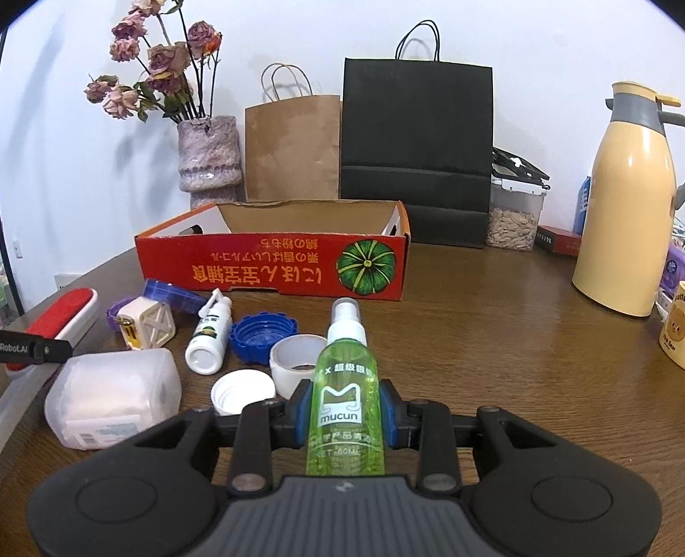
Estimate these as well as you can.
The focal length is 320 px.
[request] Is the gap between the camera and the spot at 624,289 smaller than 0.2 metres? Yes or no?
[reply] no
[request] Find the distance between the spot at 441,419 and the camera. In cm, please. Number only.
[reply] 8.1
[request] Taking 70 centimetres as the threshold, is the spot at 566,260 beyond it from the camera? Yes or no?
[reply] no
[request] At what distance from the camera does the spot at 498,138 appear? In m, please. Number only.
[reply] 0.548
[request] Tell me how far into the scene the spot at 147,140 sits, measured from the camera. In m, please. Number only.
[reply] 0.672
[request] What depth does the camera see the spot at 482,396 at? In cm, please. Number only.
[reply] 19.8
